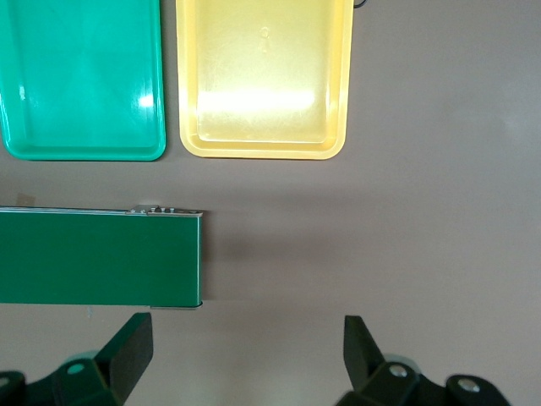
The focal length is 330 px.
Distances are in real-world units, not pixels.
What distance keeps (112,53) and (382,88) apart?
43.9 centimetres

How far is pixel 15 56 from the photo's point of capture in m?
0.509

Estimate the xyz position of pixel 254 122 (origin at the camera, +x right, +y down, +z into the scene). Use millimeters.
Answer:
(-30, -136, 543)

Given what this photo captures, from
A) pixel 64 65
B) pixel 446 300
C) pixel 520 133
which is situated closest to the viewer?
pixel 64 65

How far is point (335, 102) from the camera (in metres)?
0.530

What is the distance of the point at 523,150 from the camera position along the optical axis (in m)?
0.567

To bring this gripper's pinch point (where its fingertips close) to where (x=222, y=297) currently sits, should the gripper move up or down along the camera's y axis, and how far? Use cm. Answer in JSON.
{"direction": "down", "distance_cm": 10.9}

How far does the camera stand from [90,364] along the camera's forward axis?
0.113 metres

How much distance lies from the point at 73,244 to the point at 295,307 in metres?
0.385

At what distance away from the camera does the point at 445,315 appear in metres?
0.619

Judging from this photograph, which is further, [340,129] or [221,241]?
[221,241]

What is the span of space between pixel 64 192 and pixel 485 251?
2.477 ft

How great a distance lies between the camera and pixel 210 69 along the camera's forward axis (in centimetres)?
52.4

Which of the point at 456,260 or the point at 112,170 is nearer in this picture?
the point at 112,170

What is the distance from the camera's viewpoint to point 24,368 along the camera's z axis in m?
0.607

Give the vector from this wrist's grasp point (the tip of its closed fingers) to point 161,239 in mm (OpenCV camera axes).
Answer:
(-161, -5, 343)

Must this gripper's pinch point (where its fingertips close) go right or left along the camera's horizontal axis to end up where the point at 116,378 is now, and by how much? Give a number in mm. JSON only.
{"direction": "left", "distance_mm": 45}

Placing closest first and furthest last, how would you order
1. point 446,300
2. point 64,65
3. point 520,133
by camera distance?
point 64,65 < point 520,133 < point 446,300

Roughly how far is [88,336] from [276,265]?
1.228ft

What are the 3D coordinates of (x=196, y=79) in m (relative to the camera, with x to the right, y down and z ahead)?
(-0.123, -0.202, 0.525)

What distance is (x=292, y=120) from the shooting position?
545mm

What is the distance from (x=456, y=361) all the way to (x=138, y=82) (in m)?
0.775

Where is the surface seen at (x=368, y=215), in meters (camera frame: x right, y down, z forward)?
(0.168, 0.019, 0.577)

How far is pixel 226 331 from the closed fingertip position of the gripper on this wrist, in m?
0.484

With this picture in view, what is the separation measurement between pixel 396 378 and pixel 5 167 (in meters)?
0.663

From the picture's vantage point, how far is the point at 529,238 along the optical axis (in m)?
0.597

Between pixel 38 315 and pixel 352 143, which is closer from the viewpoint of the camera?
pixel 352 143
